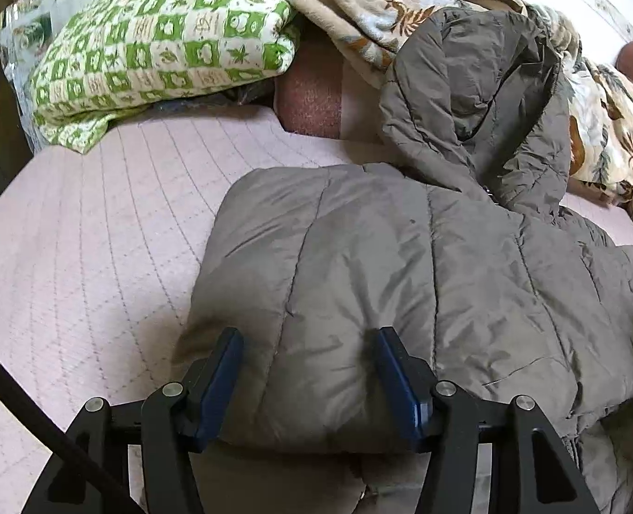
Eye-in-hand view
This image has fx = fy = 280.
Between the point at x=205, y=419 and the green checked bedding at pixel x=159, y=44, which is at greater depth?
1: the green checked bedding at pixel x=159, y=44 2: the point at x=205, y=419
1
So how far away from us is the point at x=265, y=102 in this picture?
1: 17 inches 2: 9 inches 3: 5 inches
1
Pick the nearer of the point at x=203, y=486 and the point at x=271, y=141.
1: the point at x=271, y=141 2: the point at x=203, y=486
2
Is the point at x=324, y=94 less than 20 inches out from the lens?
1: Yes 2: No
1
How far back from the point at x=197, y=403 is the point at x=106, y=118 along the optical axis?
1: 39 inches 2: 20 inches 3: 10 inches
3
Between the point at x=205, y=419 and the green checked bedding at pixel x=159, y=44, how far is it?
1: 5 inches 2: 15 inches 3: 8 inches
2
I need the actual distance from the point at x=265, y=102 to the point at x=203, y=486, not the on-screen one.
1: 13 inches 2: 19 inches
2
